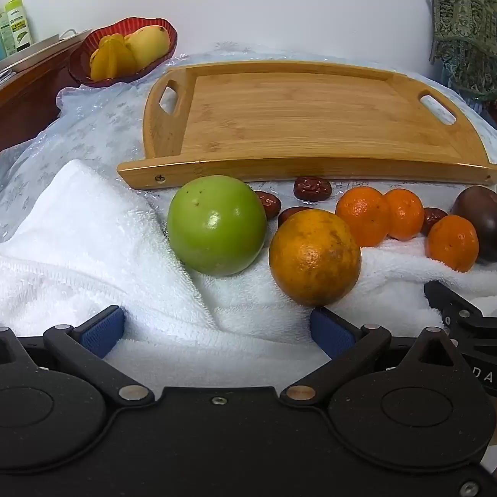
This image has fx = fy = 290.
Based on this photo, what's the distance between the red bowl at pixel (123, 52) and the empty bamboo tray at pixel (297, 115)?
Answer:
Approximately 318 millimeters.
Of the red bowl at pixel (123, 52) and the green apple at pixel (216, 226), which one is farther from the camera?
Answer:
The red bowl.
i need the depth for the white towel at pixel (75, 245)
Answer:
Approximately 169 millimeters.
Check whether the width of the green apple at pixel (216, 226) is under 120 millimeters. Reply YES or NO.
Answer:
YES.
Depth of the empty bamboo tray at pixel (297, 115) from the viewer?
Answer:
Approximately 268 millimeters.
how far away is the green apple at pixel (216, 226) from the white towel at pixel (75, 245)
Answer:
Approximately 96 millimeters.
